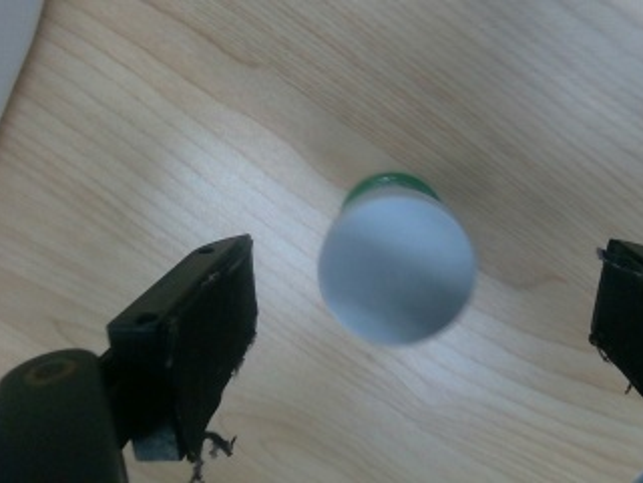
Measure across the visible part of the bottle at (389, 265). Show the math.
Actual span ≈ 3.9 cm
Endpoints: (331, 311), (452, 216)
Span in the image = √((452 − 331)² + (311 − 216)²) = 154 px
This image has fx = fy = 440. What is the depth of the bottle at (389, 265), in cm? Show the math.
Distance = focal length × actual span / span in the image = 440 × 3.9 / 154 = 11.1 cm
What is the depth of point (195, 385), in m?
0.070
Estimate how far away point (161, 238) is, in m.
0.163
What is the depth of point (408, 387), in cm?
18.0
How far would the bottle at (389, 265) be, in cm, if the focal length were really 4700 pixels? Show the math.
Distance = focal length × actual span / span in the image = 4700 × 3.9 / 154 = 119.0 cm
